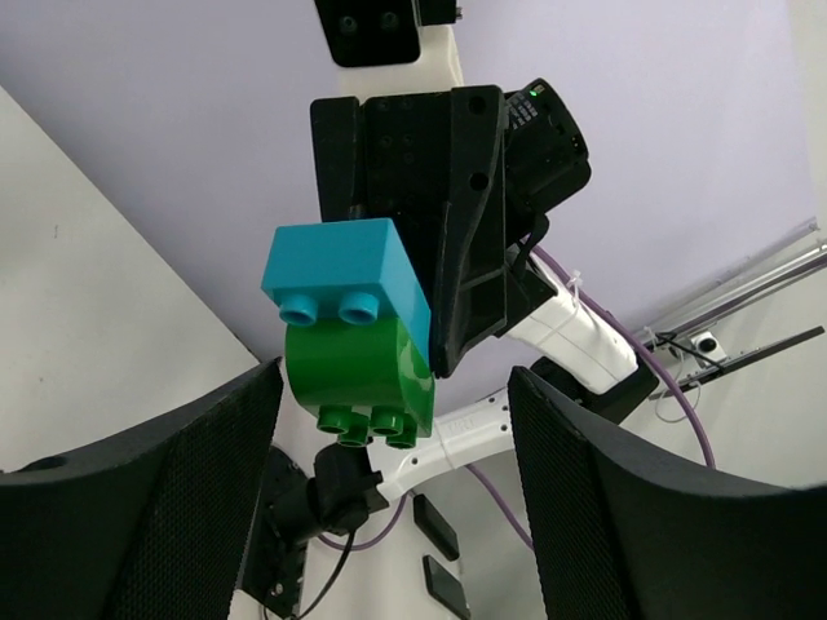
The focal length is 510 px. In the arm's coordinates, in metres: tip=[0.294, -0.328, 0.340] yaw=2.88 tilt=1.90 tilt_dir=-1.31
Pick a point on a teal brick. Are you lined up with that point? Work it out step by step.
Teal brick: pixel (343, 279)
Going straight down, the gripper lands at: (391, 373)
Gap right in the picture ≈ -0.034 m
Gap up in the picture ≈ -0.025 m (as if seen from straight overhead; perspective puts the point's pixel above the landing spot)
Picture right, in the arm's axes = (cos(yaw), sin(yaw)) = (cos(2.88), sin(2.88)) = (-0.966, 0.259)
Picture up, in the arm's axes = (-sin(yaw), cos(yaw)) = (-0.259, -0.966)
Move = gap right × picture right + gap up × picture up = -0.034 × (-0.966, 0.259) + (-0.025) × (-0.259, -0.966) = (0.039, 0.015) m
New position = tip + move = (0.294, -0.328) + (0.039, 0.015) = (0.333, -0.313) m
Distance to move = √(0.039² + 0.015²) = 0.042 m
Lined up (within 0.02 m)? 0.042 ≥ 0.02, so no
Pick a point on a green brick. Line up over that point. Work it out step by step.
Green brick: pixel (359, 375)
Going straight down, the gripper lands at: (391, 373)
Gap right in the picture ≈ -0.011 m
Gap up in the picture ≈ -0.022 m
Picture right, in the arm's axes = (cos(yaw), sin(yaw)) = (cos(2.88), sin(2.88)) = (-0.966, 0.259)
Picture up, in the arm's axes = (-sin(yaw), cos(yaw)) = (-0.259, -0.966)
Move = gap right × picture right + gap up × picture up = -0.011 × (-0.966, 0.259) + (-0.022) × (-0.259, -0.966) = (0.016, 0.018) m
New position = tip + move = (0.294, -0.328) + (0.016, 0.018) = (0.310, -0.310) m
Distance to move = √(0.016² + 0.018²) = 0.024 m
Already lined up (within 0.02 m)? 0.024 ≥ 0.02, so no
